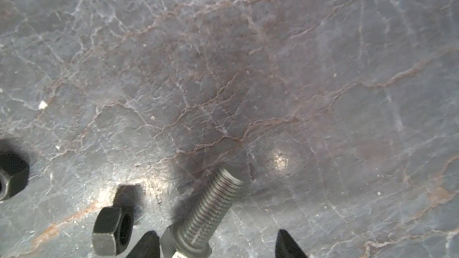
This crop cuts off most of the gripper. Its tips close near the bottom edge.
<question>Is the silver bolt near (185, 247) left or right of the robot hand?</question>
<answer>left</answer>
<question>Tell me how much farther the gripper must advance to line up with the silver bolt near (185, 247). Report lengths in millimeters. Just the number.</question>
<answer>5</answer>
